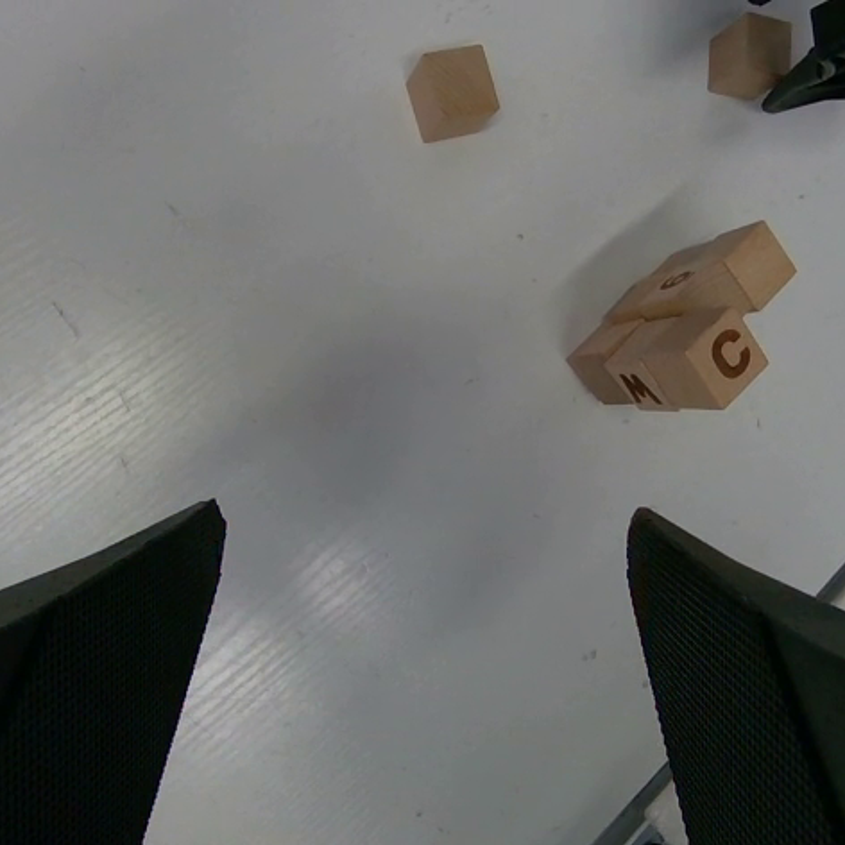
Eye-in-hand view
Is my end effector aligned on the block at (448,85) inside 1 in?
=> yes
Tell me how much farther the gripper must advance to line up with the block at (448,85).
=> approx. 23 cm
